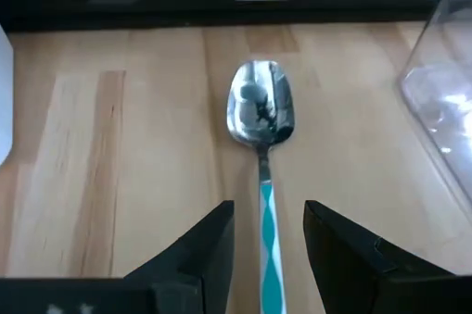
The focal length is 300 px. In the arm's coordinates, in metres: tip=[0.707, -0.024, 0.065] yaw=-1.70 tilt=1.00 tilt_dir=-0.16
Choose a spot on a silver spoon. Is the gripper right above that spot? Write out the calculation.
Silver spoon: at (263, 120)
Going straight down, the gripper lands at: (267, 250)
Gap right in the image ~ -0.001 m
Gap up in the image ~ 0.069 m
Image right, in the arm's axes = (cos(yaw), sin(yaw)) = (cos(-1.70), sin(-1.70)) = (-0.129, -0.992)
Image up, in the arm's axes = (-sin(yaw), cos(yaw)) = (0.992, -0.129)
Move = gap right * image right + gap up * image up = -0.001 * (-0.129, -0.992) + 0.069 * (0.992, -0.129) = (0.069, -0.008) m
New position = tip + move = (0.707, -0.024) + (0.069, -0.008) = (0.776, -0.032) m
Length of the move = sqrt(0.069**2 + (-0.008)**2) = 0.069 m
Lined up (within 0.02 m)? 0.069 >= 0.02, so no
